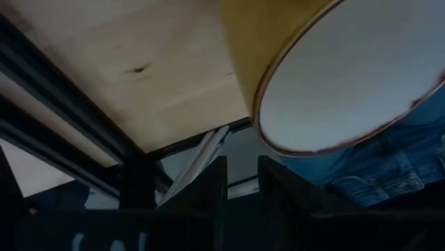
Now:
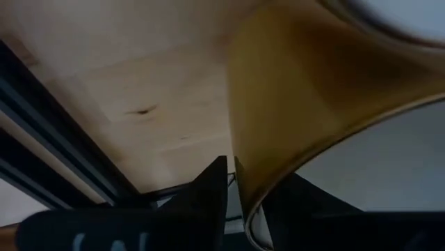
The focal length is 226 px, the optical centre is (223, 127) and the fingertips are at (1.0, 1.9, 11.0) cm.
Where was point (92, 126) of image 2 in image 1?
[92, 89]
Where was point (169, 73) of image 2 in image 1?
[158, 29]
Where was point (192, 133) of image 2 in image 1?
[187, 88]
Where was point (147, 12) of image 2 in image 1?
out of view
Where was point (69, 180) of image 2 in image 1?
[77, 145]
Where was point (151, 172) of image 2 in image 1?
[153, 131]
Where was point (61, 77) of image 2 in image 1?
[56, 43]
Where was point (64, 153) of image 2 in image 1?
[69, 114]
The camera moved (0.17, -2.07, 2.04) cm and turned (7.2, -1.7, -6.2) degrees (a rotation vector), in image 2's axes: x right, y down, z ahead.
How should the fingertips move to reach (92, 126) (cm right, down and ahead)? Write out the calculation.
In image 1: (92, 89)
Lens distortion: small
With the camera's turn undone = (92, 89) rotated by (-7.2, 1.7, 6.2) degrees = (106, 105)
Disparity in y = 105 − 126 = -21 px
Pixels from centre = 105 − 127 = -22 px
Depth = (focal length × move down − pixels from centre × move ahead) ÷ disparity = (226 × (-2.07) − (-22) × 2.04) ÷ (-21) = (-467.82 − (-44.88)) ÷ (-21) = -422.94 ÷ (-21) = 20.1 cm
Right of the camera = (x − centre x) × depth ÷ focal length = (92 − 223) × 20.1 ÷ 226 = -11.7 cm
Down from the camera = (y − centre y) × depth ÷ focal length = (126 − 127) × 20.1 ÷ 226 = -0.1 cm
From the fingertips = (right, down, depth) − fingertips = (-11.7, -0.1, 20.1) − (1.0, 1.9, 11.0) = (-12.7, -2.0, 9.1) cm
Would closing now pinch that exact spot? no
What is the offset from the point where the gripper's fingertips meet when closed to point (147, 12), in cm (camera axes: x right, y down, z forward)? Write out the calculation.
In image 1: out of view, so can't triangulate
Estimated depth ≈ 13.9 cm
Right of the camera = (x − centre x) × depth ÷ focal length = (147 − 223) × 13.9 ÷ 226 = -4.7 cm
Down from the camera = (y − centre y) × depth ÷ focal length = (12 − 127) × 13.9 ÷ 226 = -7.1 cm
From the fingertips = (right, down, depth) − fingertips = (-4.7, -7.1, 13.9) − (1.0, 1.9, 11.0) = (-5.7, -9.0, 2.9) cm
Would closing now pinch that exact spot? no
